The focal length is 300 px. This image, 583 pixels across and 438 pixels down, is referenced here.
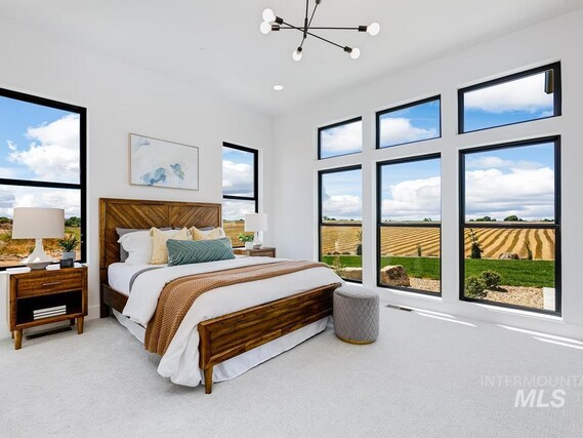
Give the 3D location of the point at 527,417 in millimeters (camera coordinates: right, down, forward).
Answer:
(1383, 1171, 1837)

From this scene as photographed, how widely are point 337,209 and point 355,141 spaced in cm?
113

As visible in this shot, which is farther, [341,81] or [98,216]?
[341,81]

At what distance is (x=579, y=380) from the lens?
7.48 feet

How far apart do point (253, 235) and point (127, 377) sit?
337 centimetres

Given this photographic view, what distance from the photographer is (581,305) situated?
307cm

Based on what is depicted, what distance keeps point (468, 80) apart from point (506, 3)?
871 mm

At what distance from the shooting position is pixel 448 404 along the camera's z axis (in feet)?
6.38

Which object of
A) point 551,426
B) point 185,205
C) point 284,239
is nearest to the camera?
point 551,426

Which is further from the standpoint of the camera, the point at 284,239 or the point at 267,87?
the point at 284,239

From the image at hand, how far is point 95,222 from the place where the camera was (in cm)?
351

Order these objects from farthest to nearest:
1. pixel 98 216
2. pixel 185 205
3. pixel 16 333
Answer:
pixel 185 205 > pixel 98 216 > pixel 16 333

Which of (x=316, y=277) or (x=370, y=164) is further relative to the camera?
(x=370, y=164)

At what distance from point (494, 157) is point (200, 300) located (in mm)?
3672

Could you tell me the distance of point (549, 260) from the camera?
3.35 metres

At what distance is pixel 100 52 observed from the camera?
3.54m

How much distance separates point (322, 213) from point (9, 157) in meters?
4.19

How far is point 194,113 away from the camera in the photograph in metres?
4.52

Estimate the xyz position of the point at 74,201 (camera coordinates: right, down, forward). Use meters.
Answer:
(-2.58, -0.21, 3.45)

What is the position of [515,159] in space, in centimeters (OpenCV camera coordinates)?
(255, -68, 355)

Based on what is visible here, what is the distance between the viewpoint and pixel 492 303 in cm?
368

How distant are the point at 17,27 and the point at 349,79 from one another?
389 centimetres

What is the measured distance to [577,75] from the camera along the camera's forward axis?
308cm
